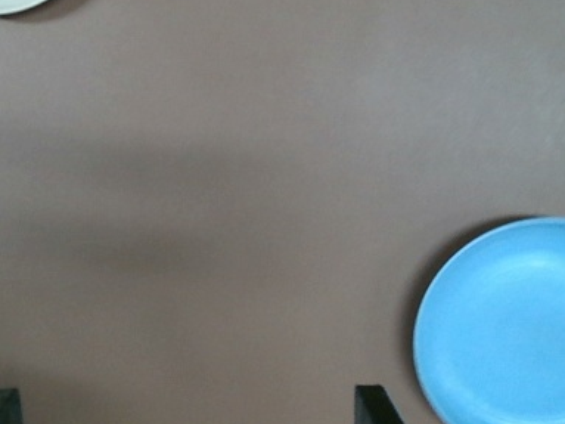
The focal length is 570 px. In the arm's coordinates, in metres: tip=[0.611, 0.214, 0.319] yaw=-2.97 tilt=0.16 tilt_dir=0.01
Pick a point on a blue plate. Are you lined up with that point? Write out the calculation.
Blue plate: pixel (550, 328)
Where the gripper would land: (270, 223)
Error right in the image ≈ 0.224 m
Error up in the image ≈ -0.083 m
Image right, in the arm's axes = (cos(yaw), sin(yaw)) = (cos(-2.97), sin(-2.97)) = (-0.985, -0.171)
Image up, in the arm's axes = (-sin(yaw), cos(yaw)) = (0.171, -0.985)
Move = error right × image right + error up × image up = 0.224 × (-0.985, -0.171) + (-0.083) × (0.171, -0.985) = (-0.235, 0.043) m
New position = tip + move = (0.611, 0.214) + (-0.235, 0.043) = (0.376, 0.257) m
Length of the move = √((-0.235)² + 0.043²) = 0.239 m
Lined up (within 0.02 m)? 0.239 ≥ 0.02, so no
